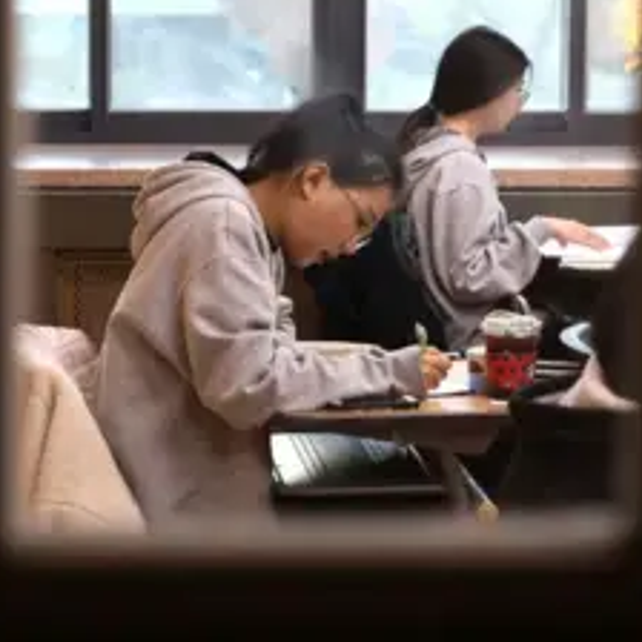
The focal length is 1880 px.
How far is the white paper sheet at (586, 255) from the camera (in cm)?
361.3
